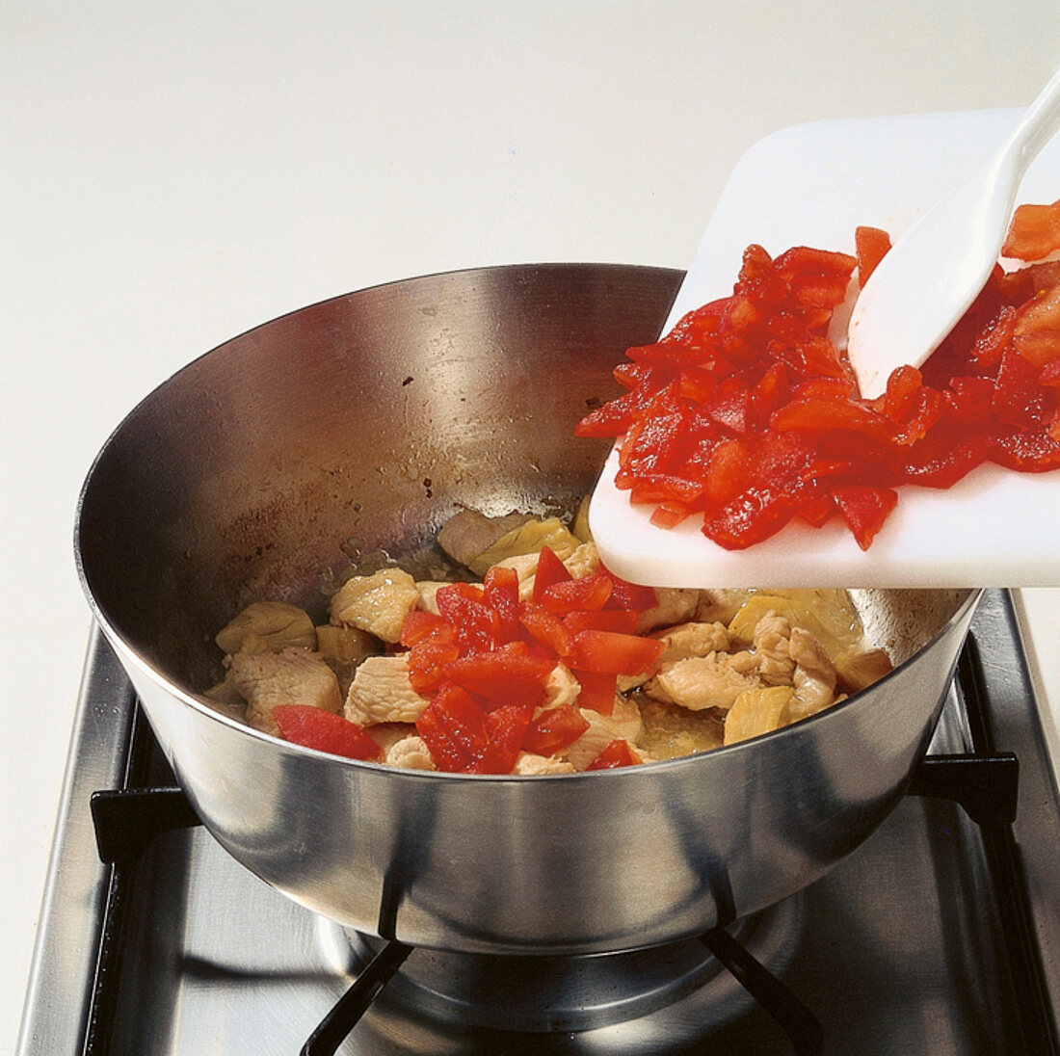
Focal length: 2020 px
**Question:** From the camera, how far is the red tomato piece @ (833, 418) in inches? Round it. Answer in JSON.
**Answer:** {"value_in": 19}

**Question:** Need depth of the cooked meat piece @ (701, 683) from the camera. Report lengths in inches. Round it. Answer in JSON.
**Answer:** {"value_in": 23}

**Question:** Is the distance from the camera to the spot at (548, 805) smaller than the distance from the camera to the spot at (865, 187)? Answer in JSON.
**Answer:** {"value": true}

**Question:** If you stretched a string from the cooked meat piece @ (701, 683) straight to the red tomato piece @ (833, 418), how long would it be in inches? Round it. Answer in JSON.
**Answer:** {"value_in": 5}

